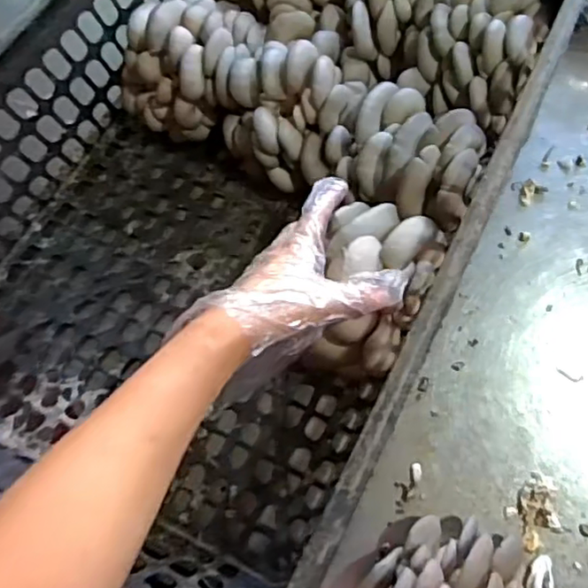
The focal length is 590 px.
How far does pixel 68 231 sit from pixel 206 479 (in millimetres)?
261

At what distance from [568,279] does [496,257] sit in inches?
2.87

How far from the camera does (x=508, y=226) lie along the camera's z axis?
1.805 ft

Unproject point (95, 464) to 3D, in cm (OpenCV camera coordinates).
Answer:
(-9.4, 8.0, 35.3)

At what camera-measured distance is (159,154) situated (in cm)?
63.0

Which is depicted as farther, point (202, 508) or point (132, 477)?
point (202, 508)

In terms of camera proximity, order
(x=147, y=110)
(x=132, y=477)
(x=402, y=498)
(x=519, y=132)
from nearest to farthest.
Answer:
(x=132, y=477), (x=519, y=132), (x=402, y=498), (x=147, y=110)

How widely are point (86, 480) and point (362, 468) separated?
0.471ft

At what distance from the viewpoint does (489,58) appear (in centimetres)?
47.3

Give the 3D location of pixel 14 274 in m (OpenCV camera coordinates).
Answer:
(-0.240, -0.027, 0.610)

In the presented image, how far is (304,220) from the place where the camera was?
468mm

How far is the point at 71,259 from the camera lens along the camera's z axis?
611 mm

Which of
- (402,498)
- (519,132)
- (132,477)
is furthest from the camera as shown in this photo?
(402,498)

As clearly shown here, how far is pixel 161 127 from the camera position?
58.4 cm

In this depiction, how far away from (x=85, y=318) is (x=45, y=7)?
0.27 m

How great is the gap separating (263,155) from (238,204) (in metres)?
0.07

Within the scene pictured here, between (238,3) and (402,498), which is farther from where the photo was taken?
(238,3)

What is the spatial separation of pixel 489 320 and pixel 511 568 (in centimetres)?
19.5

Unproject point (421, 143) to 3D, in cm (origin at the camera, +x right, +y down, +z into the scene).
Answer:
(10.7, -12.7, 47.5)

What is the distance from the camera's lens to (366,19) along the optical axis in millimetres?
514

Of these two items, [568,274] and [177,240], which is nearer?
[568,274]

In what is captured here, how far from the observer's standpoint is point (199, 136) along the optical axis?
0.59 m

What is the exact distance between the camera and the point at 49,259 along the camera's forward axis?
2.004ft
